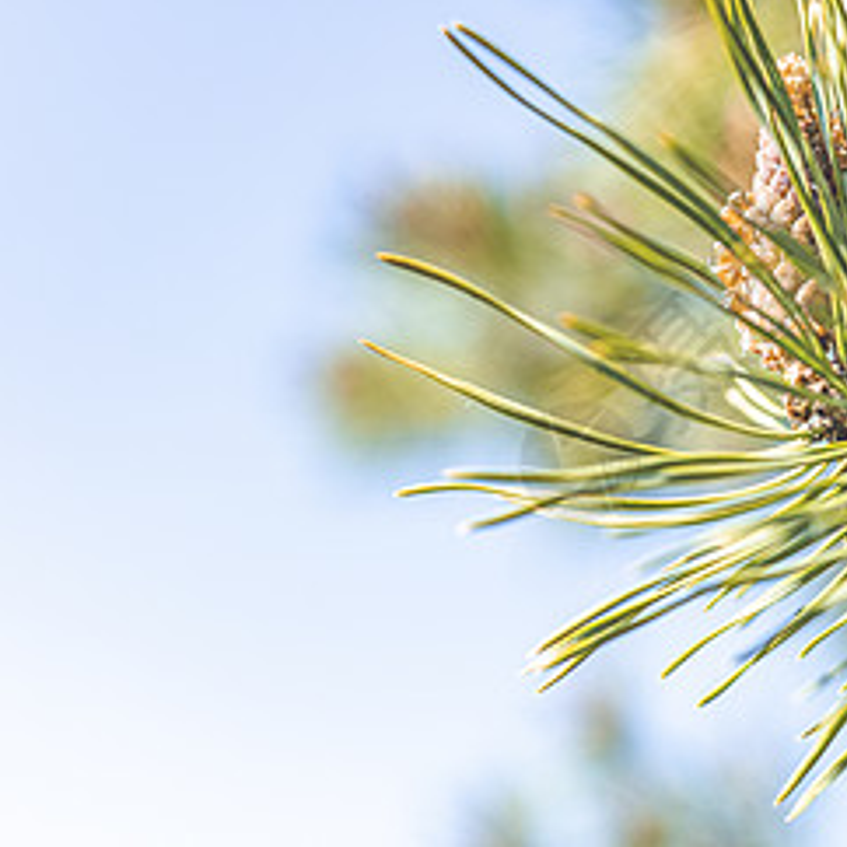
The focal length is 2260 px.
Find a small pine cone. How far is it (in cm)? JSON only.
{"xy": [778, 222], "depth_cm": 25.2}
